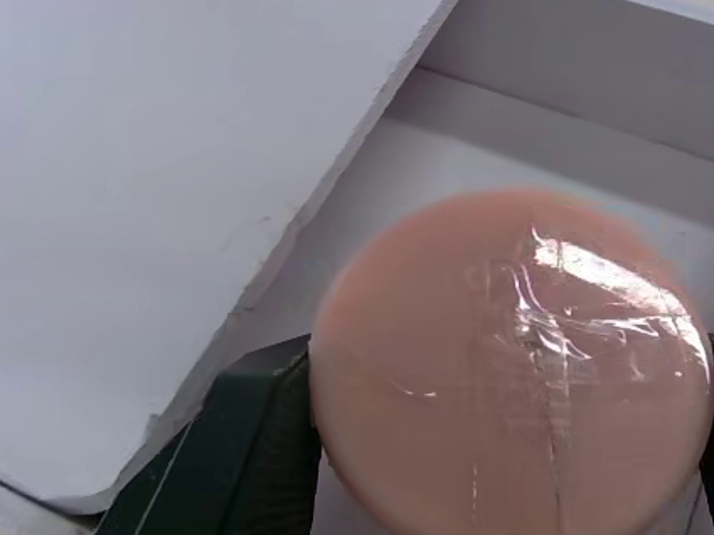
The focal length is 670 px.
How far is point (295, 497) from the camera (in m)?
0.08
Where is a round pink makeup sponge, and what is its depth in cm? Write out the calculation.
Pixel: (512, 362)
Opposite edges: (372, 242), (650, 520)
Apparent size = sqrt((650 - 372)^2 + (520 - 242)^2) = 393 px
Real size: about 4.9 cm
Depth = focal length * real size / apparent size = 670 * 4.9 / 393 = 8.4 cm
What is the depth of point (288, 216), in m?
0.11
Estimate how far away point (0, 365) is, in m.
0.10
